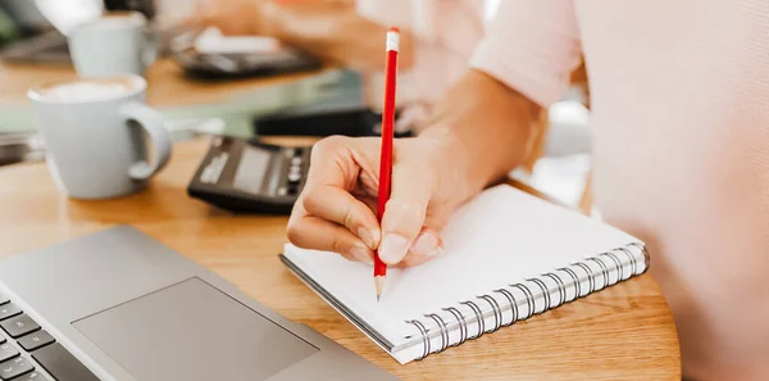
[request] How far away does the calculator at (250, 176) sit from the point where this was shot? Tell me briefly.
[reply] Roughly 86.2cm.
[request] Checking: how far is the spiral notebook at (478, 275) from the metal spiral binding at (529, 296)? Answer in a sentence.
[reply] The distance is about 3.7cm.
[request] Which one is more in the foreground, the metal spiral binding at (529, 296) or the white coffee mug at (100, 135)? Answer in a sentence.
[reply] The metal spiral binding is the nearer one.
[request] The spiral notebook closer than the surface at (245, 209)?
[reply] Yes.
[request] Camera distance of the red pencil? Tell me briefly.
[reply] Estimated at 68.6cm.
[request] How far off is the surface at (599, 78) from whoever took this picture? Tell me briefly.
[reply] Maybe 87.0cm.
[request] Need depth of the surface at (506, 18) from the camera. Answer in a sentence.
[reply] Its depth is about 89.1cm.
